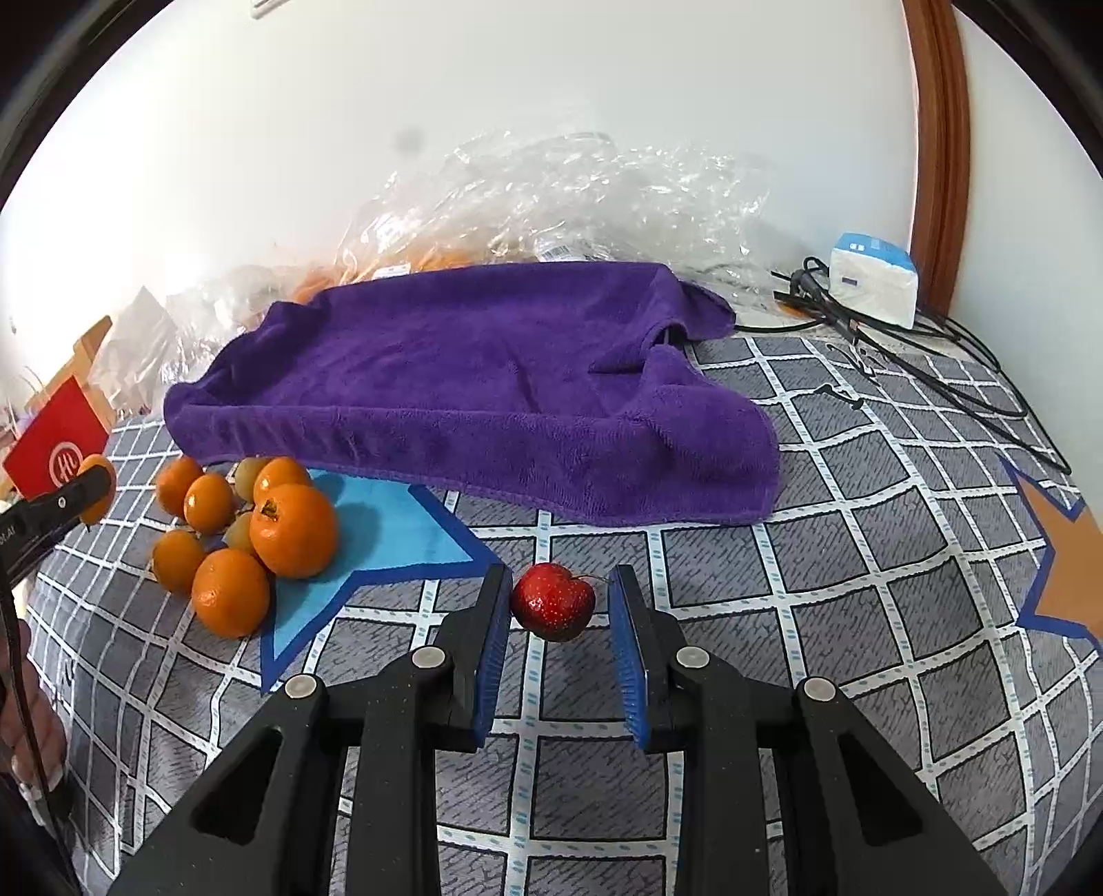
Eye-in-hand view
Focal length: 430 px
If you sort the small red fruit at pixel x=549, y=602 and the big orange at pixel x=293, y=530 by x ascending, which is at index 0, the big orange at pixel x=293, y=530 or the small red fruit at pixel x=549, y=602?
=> the big orange
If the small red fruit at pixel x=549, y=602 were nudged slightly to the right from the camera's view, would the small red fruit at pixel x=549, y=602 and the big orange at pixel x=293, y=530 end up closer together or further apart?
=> further apart
